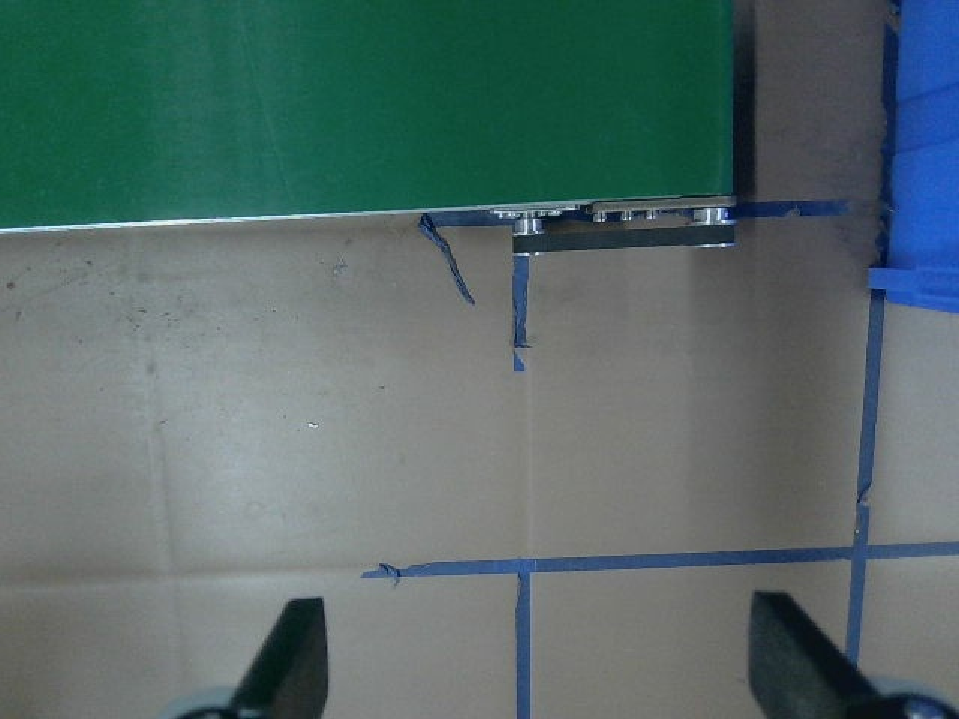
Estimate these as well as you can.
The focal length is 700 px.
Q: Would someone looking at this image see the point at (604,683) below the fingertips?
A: Yes.
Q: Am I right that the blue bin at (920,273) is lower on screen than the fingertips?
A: No.
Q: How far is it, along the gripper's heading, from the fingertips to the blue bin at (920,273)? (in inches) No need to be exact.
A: 10 in.
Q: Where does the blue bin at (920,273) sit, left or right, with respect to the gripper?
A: Right.
